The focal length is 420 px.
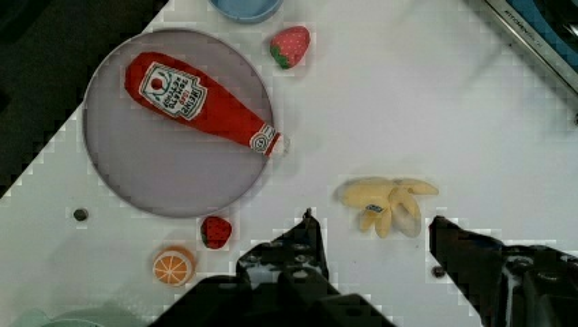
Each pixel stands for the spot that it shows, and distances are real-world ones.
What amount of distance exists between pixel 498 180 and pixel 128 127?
0.524 metres

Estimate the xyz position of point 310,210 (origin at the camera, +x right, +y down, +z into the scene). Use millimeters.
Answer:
(19, 71, 591)

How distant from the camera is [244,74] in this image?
576 mm

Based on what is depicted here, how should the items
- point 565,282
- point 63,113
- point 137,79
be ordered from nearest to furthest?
point 565,282 < point 137,79 < point 63,113

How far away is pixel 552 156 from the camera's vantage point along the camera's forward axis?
59.6 cm

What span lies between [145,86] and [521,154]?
1.684 ft

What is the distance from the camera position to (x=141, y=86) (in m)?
0.512

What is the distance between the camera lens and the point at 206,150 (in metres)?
0.595

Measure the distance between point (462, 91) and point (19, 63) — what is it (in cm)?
128.2

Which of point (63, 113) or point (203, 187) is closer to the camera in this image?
point (203, 187)

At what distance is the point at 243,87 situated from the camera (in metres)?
0.574

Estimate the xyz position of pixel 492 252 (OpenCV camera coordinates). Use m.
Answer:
(0.062, 0.029, 0.133)

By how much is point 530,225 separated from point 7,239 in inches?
28.86

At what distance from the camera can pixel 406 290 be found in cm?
59.2

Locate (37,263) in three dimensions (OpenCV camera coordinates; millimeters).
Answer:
(-361, 144, 588)

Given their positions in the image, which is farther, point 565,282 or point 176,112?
point 176,112

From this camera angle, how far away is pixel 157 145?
0.594 metres

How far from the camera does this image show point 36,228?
0.590m

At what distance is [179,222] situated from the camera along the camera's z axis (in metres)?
0.597

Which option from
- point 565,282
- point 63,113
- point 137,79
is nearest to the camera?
point 565,282

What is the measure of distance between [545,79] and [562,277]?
0.581m

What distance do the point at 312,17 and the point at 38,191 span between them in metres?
0.456

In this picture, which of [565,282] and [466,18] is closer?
[565,282]
